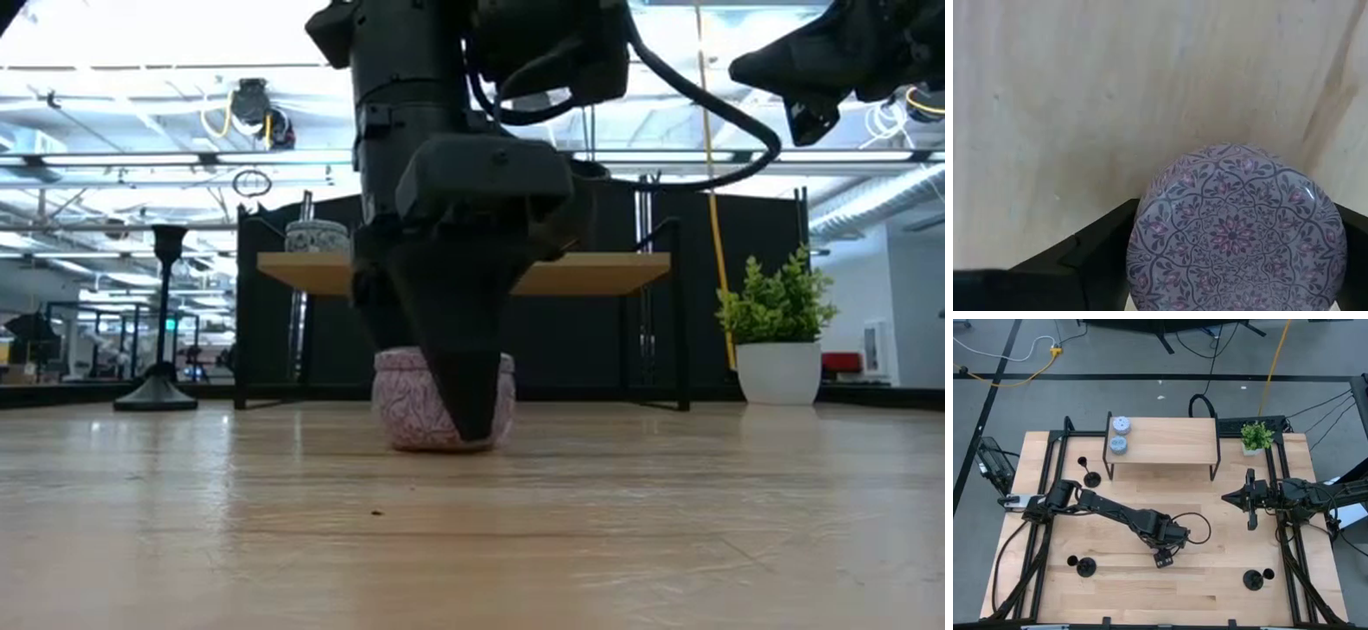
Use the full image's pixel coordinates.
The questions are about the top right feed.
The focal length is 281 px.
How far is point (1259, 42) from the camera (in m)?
0.099
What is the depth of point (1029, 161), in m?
0.103
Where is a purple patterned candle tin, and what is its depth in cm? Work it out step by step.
Pixel: (1236, 226)
Endpoints: (1134, 227), (1343, 227)
Size in pixels = 1343 - 1134 = 209 px
Actual size: about 5.4 cm
Distance from the camera = focal length * actual size / size in pixels = 281 * 5.4 / 209 = 7.3 cm
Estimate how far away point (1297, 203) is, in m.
0.070
